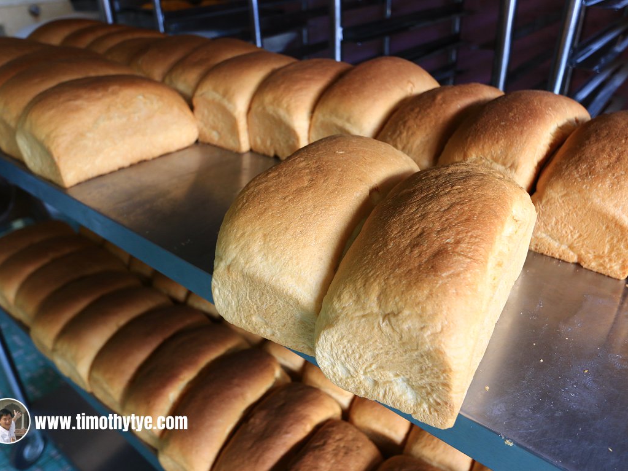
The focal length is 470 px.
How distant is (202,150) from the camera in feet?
4.26

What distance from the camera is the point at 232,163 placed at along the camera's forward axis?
122 cm

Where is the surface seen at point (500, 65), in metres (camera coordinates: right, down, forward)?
(0.51, -0.47, 1.30)

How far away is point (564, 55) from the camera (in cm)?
114

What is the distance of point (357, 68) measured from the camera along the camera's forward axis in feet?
3.72

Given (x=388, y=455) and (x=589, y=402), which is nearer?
(x=589, y=402)

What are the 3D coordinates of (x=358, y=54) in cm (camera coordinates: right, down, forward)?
(31, -128, 336)

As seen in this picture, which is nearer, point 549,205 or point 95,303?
point 549,205

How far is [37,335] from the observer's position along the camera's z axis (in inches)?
58.3

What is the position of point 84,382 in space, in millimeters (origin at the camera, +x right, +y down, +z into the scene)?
(-652, 419, 1340)

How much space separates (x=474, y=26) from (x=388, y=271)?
2.70 m

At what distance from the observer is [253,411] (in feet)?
3.52

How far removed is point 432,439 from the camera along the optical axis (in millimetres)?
995

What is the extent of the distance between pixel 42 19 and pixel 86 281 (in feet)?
8.70

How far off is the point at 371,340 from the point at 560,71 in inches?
38.2

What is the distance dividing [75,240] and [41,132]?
0.80m

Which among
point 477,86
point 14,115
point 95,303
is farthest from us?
point 95,303

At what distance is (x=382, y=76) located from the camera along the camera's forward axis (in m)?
1.09

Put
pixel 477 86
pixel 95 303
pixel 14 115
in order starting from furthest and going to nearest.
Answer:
1. pixel 95 303
2. pixel 14 115
3. pixel 477 86

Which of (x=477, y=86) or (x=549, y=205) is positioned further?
(x=477, y=86)

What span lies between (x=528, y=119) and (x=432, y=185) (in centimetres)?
32

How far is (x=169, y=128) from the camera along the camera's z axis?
1.26m

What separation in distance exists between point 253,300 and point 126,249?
0.41 m
